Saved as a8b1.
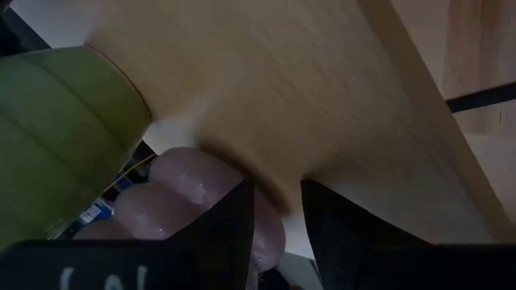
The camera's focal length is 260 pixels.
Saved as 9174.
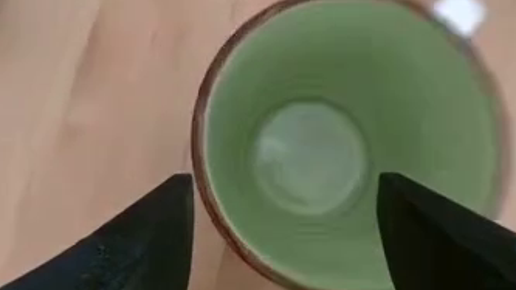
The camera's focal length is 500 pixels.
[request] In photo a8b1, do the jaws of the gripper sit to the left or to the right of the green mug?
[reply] Right.
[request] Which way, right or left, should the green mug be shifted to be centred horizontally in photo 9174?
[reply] Left.
